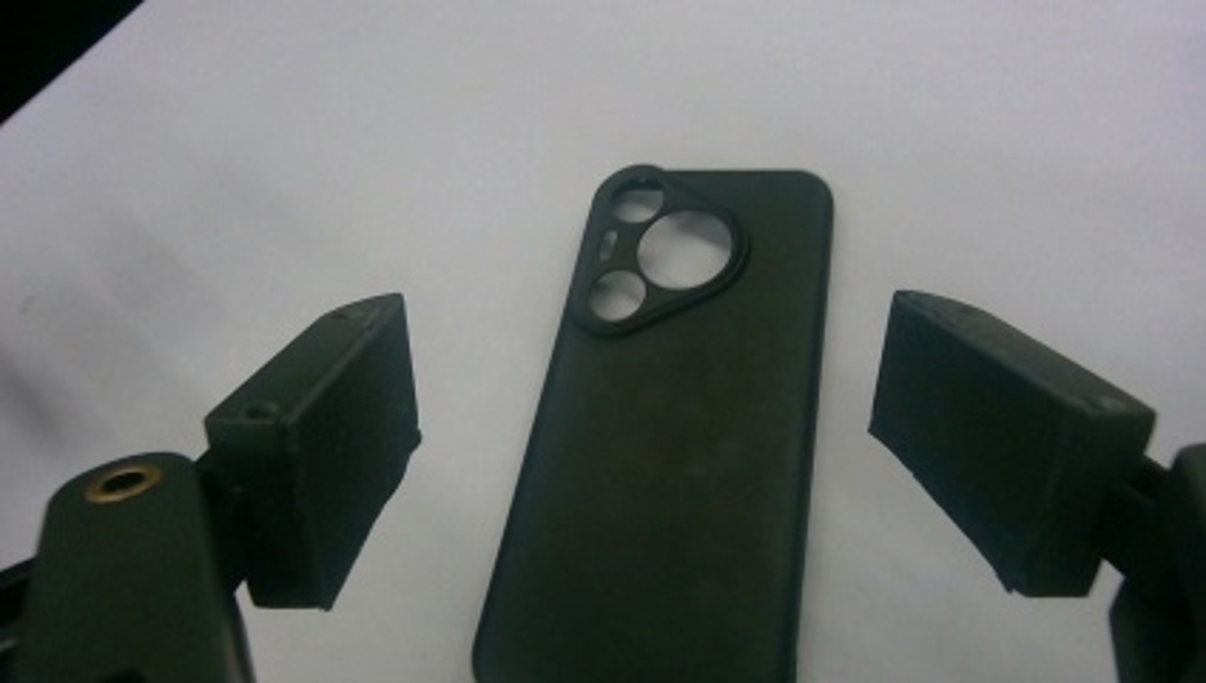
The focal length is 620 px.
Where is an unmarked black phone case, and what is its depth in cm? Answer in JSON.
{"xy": [649, 564], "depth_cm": 15.2}
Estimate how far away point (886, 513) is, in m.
0.152
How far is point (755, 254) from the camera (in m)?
0.183
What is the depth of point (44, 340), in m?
0.267
